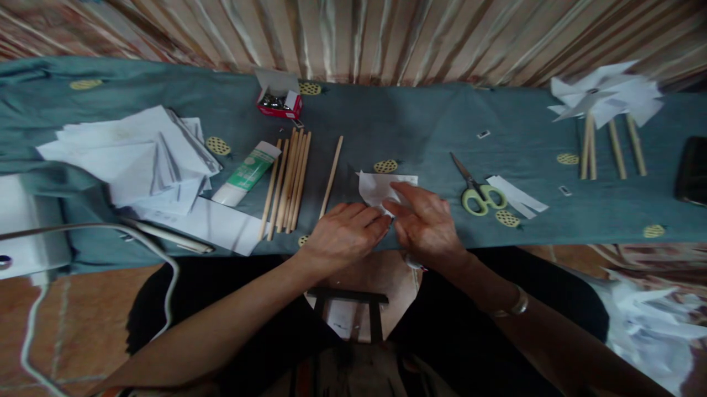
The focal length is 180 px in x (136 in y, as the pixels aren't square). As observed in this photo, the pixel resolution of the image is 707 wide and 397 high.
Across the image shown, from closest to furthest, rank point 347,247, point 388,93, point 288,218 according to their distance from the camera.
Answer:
point 347,247 < point 288,218 < point 388,93

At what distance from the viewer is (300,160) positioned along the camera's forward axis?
0.256 meters

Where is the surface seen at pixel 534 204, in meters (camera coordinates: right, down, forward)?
(0.291, 0.003, 0.276)

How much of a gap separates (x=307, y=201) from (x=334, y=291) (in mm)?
596

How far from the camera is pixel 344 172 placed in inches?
10.27

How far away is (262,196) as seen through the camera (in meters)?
0.249

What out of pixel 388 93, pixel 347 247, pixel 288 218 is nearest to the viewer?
pixel 347 247

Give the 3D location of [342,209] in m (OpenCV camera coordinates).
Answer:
(-0.006, 0.011, 0.212)

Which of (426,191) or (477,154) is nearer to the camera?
(426,191)

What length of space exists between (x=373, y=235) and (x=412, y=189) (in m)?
0.092

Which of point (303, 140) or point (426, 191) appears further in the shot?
point (303, 140)

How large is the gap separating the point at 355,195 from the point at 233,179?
0.162 meters

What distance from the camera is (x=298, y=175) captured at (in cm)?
25.2

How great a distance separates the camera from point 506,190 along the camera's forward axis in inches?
10.93

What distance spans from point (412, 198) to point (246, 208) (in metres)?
0.219

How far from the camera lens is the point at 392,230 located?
0.252 meters

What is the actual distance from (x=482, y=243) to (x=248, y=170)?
0.354 m

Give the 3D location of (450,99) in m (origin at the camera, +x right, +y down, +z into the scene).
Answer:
(0.167, -0.223, 0.289)

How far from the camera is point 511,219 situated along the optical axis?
0.893 feet

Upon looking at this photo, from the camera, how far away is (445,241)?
19.7cm

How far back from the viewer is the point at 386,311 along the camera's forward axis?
661 mm

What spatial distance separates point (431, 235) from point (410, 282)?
2.001 feet

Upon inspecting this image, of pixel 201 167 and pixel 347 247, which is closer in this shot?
pixel 347 247
